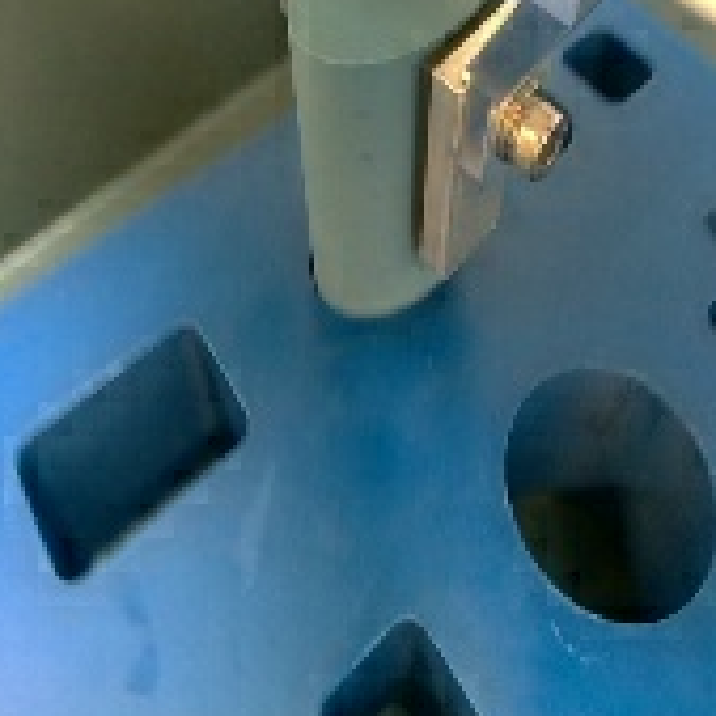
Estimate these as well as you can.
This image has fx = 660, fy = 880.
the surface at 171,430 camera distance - 169 millimeters
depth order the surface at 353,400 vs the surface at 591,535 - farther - The surface at 591,535
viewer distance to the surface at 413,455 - 138 millimeters
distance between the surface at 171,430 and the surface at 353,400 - 53 millimeters
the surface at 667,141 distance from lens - 178 millimeters
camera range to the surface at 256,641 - 123 millimeters
